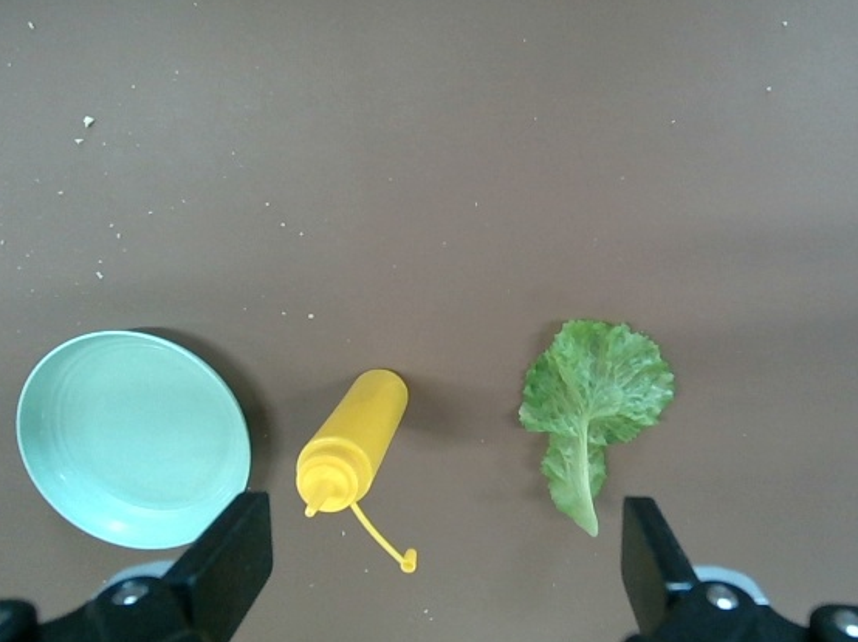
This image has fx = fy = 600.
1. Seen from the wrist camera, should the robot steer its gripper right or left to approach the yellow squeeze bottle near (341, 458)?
left
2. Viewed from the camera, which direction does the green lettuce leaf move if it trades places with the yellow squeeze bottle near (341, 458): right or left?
left
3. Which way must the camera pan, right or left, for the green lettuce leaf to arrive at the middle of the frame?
right
